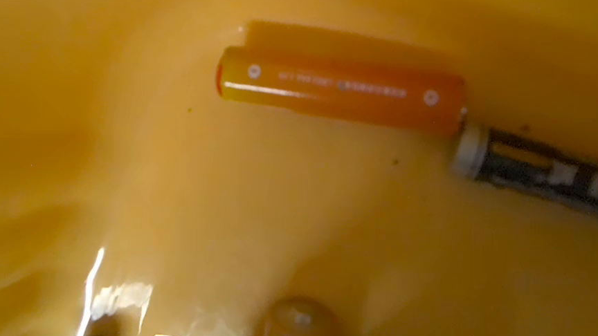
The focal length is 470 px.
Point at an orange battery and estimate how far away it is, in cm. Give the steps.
Location: (343, 90)
Opposite edges: (218, 69), (463, 107)
Apparent size = √((463 - 218)² + (107 - 69)²) = 248 px
True size ≈ 4.3 cm
Distance from the camera = focal length · true size / apparent size = 470 · 4.3 / 248 = 8.1 cm
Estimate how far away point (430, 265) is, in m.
0.089
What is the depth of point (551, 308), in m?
0.086
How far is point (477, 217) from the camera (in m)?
0.087
